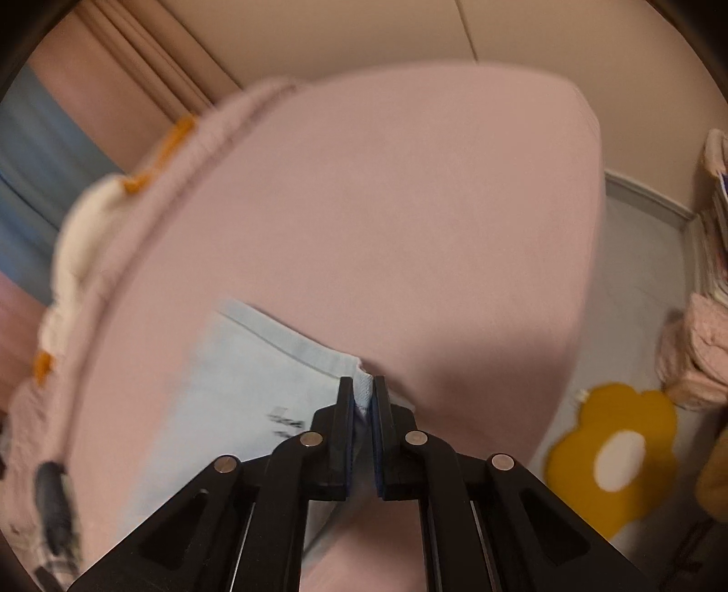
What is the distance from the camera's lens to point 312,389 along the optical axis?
13.4cm

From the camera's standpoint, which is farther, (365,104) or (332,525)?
(365,104)

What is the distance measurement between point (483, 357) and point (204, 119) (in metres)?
0.872

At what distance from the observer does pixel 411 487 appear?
0.224 feet

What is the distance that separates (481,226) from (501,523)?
0.469 ft

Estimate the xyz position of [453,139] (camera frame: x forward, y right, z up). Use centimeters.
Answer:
(18.8, 7.2, 14.2)

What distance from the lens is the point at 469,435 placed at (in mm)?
103

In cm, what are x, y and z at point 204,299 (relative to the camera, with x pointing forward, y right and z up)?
(22.5, -14.2, 1.4)

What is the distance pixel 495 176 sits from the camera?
0.512 ft

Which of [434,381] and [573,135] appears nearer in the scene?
[434,381]

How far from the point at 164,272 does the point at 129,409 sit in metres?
0.190

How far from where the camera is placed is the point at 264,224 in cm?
23.4

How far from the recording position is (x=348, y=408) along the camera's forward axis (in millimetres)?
101

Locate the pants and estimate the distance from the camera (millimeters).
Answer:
[237, 364], 164 millimeters

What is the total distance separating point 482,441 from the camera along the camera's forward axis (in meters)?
0.100

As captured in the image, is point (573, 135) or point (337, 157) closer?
point (573, 135)

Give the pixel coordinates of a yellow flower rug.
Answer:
[610, 450]

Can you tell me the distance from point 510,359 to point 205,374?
0.189 metres

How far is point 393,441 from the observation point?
0.083 meters
